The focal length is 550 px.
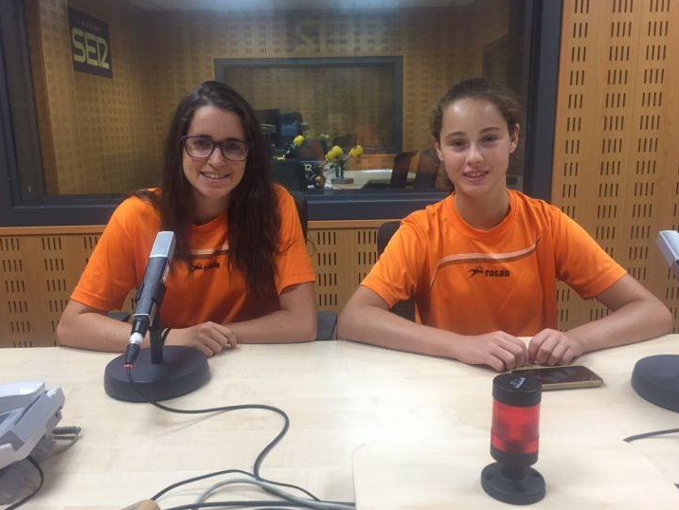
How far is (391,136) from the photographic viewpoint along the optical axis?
477 centimetres

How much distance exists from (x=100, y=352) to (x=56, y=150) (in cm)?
170

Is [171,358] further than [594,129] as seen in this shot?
No

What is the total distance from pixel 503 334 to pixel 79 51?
265 centimetres

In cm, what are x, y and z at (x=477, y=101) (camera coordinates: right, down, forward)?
(34, -37, 134)

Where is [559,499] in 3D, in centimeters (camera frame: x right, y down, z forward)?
(25, 27, 62)

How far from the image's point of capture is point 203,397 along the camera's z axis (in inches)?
38.9

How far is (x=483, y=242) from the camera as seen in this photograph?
1.41 meters

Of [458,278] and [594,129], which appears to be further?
[594,129]

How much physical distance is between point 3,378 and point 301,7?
377cm

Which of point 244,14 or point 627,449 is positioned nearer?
point 627,449

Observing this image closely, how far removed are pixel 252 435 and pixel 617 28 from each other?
2.17m

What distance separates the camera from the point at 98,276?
4.44 ft

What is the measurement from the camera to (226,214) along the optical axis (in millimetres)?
1465

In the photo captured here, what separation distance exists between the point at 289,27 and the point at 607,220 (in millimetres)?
2934

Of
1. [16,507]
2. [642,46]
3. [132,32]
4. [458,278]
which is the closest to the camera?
[16,507]

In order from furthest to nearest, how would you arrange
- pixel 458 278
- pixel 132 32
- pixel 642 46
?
1. pixel 132 32
2. pixel 642 46
3. pixel 458 278

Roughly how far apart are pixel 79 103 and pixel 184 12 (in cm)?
184

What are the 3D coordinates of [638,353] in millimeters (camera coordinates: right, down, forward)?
(619, 203, 1140)

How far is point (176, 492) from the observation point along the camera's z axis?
723 millimetres

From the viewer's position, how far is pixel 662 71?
2230mm

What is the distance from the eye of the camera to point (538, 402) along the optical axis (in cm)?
61

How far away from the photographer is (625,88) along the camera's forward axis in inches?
88.4
